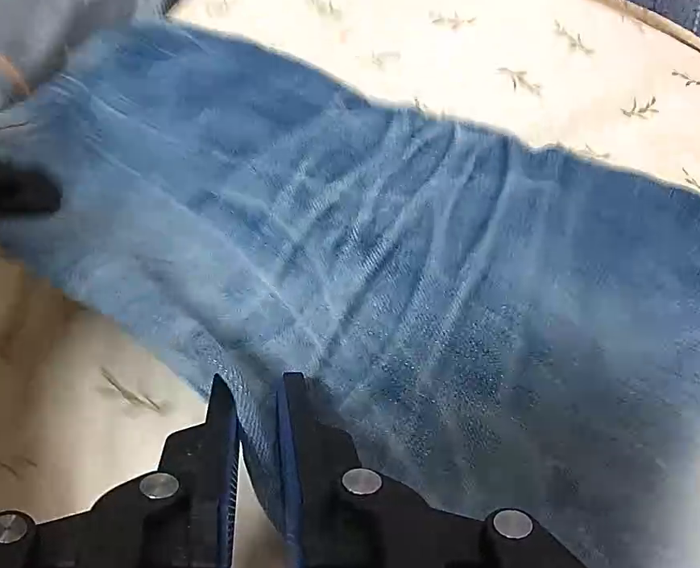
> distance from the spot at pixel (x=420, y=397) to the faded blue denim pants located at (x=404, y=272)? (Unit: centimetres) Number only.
4.5
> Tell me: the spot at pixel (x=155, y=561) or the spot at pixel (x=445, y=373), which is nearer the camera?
spot at pixel (x=155, y=561)
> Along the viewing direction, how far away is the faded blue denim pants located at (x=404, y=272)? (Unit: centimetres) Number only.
17.2
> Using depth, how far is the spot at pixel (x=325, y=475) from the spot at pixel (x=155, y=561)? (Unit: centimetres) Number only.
3.9
